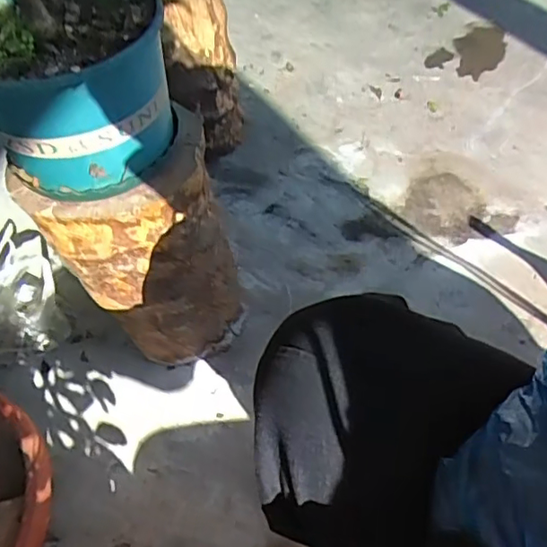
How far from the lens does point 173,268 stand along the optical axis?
686 mm

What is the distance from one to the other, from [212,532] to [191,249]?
0.335 metres

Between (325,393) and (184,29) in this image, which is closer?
(325,393)

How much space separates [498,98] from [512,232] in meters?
0.358

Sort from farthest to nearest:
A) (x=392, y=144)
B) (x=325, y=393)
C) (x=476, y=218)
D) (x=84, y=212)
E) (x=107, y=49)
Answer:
(x=392, y=144) → (x=476, y=218) → (x=84, y=212) → (x=107, y=49) → (x=325, y=393)

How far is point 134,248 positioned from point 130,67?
7.78 inches

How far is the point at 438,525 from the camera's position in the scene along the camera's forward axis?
0.288 metres

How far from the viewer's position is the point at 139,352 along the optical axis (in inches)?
33.17

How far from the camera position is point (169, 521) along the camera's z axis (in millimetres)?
679

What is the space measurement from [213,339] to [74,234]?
0.869 feet

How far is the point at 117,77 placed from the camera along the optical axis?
0.521 metres

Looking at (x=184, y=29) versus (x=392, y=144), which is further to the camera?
(x=392, y=144)

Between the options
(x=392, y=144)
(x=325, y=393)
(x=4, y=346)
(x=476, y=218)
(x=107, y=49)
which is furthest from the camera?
(x=392, y=144)

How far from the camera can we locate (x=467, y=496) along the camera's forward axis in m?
0.273

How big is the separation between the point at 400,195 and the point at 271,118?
302 mm

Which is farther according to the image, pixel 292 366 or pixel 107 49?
pixel 107 49

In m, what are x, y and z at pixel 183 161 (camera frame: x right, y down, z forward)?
(-0.098, -0.120, 0.641)

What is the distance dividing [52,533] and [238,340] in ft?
1.113

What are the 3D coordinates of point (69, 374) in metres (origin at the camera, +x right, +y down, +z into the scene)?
(-0.293, 0.145, 0.834)

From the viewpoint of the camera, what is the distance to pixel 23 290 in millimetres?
886

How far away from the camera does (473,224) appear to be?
0.944 meters

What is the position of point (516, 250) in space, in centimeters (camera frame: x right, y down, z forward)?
(38.3, -3.6, 90.6)

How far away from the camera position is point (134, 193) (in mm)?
620
